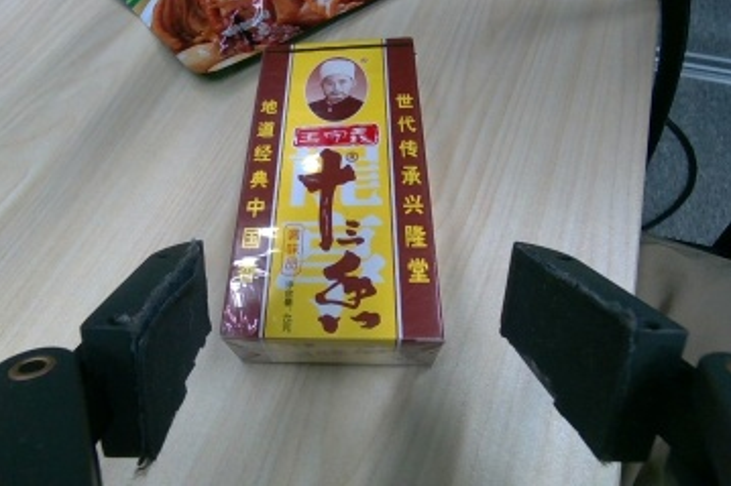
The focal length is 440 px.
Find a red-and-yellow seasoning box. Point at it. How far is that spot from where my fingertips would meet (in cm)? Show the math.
Where the fingertips would meet: at (355, 271), depth ≈ 11.4 cm
Red-and-yellow seasoning box: at (334, 297), depth ≈ 11.9 cm
Ahead = object depth - fingertip depth = 11.9 - 11.4 = 0.5 cm
Right of the fingertips ≈ -0.5 cm
Down from the fingertips ≈ 0.7 cm
Distance = √(ahead² + right² + down²) = √(0.5² + (-0.5)² + 0.7²) = 1.0 cm
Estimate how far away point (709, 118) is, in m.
0.98
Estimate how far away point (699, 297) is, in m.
0.21
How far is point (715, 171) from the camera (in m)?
0.91
